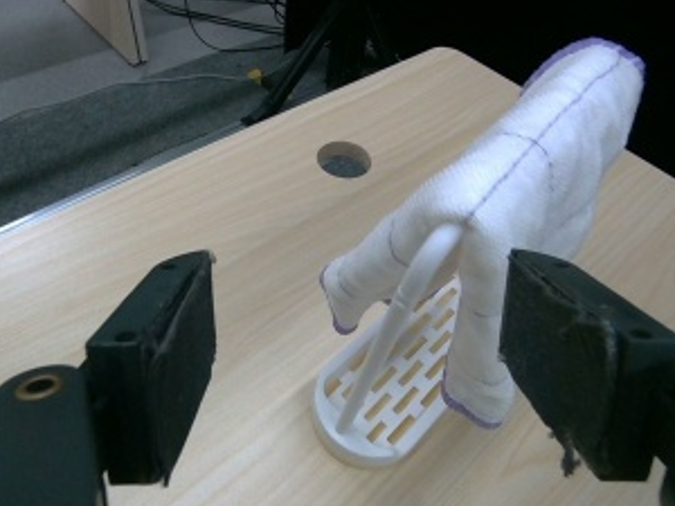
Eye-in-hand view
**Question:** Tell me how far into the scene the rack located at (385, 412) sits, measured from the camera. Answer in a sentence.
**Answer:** Along the camera's viewing axis, the rack located at (385, 412) is 0.288 meters out.

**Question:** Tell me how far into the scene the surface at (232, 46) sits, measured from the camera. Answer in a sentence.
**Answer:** Along the camera's viewing axis, the surface at (232, 46) is 1.650 meters out.

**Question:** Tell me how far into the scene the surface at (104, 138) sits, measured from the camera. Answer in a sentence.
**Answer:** Along the camera's viewing axis, the surface at (104, 138) is 1.299 meters out.

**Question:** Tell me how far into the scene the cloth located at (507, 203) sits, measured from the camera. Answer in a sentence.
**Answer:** Along the camera's viewing axis, the cloth located at (507, 203) is 0.135 meters out.

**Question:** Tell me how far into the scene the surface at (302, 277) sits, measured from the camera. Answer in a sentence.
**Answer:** Along the camera's viewing axis, the surface at (302, 277) is 0.353 meters out.

